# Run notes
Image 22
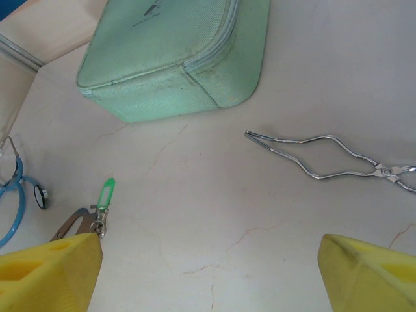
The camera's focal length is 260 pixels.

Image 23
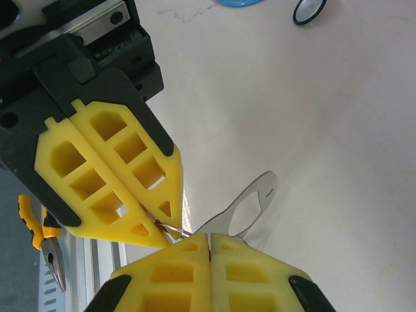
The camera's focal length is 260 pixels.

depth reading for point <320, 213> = 23 cm
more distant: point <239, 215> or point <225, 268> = point <239, 215>
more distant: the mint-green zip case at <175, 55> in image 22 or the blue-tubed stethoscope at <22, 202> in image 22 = the blue-tubed stethoscope
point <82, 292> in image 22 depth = 8 cm
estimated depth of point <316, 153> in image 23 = 25 cm
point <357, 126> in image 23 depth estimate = 25 cm
